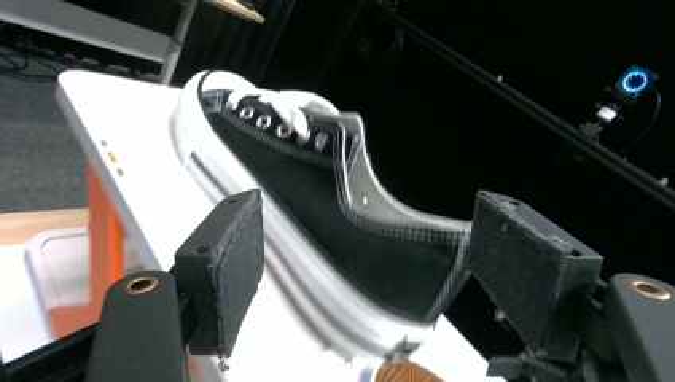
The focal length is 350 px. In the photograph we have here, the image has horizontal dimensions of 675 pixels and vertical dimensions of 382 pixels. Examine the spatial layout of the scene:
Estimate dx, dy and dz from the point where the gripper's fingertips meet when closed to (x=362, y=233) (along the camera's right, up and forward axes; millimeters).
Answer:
(3, -13, 59)

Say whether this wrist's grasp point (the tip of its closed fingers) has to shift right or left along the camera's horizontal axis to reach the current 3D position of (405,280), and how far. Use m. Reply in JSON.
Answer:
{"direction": "right", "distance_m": 0.021}

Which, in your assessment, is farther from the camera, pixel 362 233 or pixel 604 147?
pixel 604 147

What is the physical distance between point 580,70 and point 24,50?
2.449 metres

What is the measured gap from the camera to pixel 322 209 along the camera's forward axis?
0.603ft

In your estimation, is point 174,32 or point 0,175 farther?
point 174,32

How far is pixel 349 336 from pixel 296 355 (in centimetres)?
2.6

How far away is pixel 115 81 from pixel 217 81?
7.4 centimetres

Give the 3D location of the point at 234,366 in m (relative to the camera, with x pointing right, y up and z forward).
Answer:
(-0.042, -0.072, 0.142)

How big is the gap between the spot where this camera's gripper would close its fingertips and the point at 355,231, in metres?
0.061

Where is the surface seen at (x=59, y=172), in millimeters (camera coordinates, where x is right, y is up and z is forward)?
(-1021, 69, 1260)

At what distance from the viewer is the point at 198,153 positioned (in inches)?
8.53

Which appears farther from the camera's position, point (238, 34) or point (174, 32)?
point (238, 34)

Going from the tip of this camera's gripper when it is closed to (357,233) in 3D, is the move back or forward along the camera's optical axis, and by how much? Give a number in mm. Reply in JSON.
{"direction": "forward", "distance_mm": 60}

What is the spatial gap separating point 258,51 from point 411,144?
4.317ft

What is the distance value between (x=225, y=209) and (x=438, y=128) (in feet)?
4.317

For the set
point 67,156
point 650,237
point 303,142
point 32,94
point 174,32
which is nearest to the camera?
point 303,142

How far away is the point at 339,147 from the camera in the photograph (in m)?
0.199

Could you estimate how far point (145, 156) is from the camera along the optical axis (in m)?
0.206

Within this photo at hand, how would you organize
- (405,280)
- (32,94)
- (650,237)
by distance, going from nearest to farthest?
(405,280) → (650,237) → (32,94)

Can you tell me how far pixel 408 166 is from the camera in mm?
1387

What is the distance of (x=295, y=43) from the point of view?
1628 mm

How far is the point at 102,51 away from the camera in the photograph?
6.414 feet

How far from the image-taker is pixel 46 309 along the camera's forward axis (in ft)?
0.873

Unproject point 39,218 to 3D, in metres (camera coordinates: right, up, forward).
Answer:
(-0.290, -0.027, 0.333)

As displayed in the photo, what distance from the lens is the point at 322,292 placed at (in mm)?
163

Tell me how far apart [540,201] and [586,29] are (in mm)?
546
